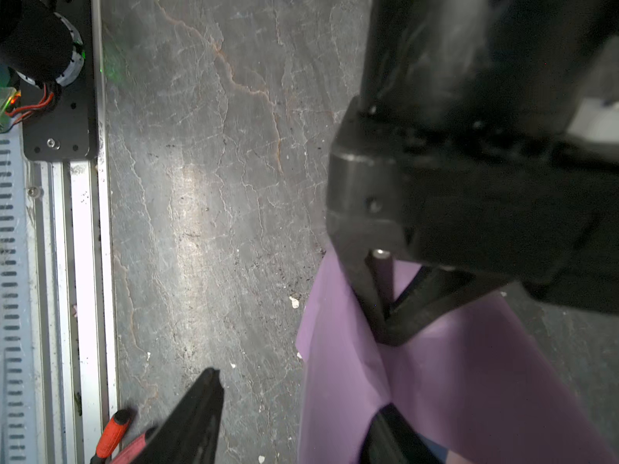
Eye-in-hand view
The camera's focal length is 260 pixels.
Check whether the distance from the camera to the spot at pixel (255, 371) is below 5 inches. Reply YES or NO.
NO
Check whether the distance from the camera to the spot at pixel (414, 286) is below 9 inches. Reply YES or NO.
YES
Check whether the distance from the camera to the spot at pixel (135, 319) is below 5.1 inches. Reply YES or NO.
NO
